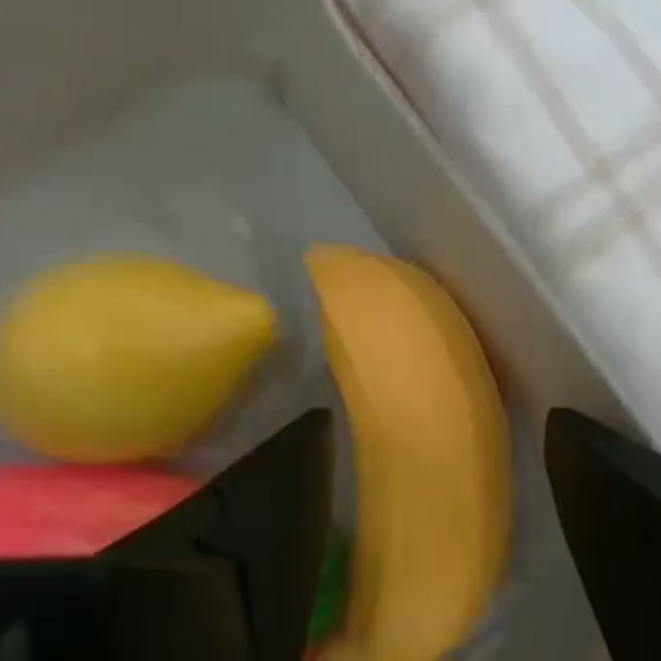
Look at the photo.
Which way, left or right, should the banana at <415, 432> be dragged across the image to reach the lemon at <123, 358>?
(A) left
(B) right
(A)
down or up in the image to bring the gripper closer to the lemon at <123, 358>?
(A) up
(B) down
(A)
